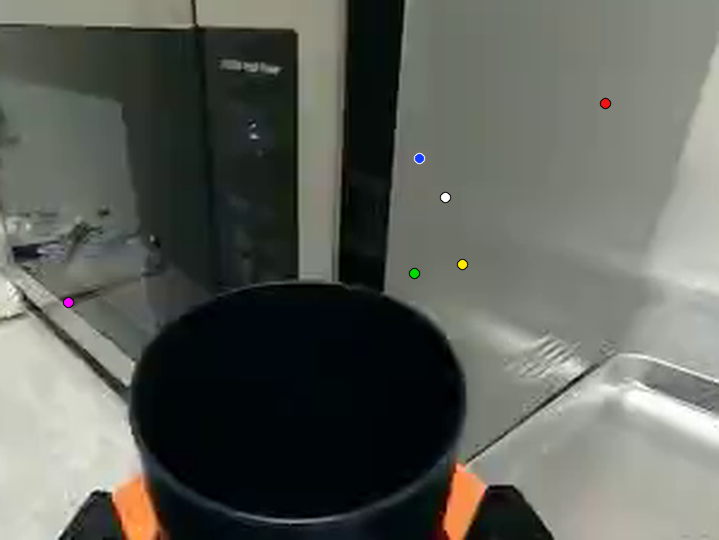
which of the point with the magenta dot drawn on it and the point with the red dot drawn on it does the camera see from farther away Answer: point with the magenta dot drawn on it
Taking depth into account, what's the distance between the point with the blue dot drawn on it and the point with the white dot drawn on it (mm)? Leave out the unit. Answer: 29
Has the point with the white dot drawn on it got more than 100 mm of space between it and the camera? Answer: yes
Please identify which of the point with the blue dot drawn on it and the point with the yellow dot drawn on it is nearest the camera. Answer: point with the blue dot drawn on it
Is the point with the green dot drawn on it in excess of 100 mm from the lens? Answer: yes
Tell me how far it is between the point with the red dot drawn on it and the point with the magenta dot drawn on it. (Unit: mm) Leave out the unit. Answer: 458
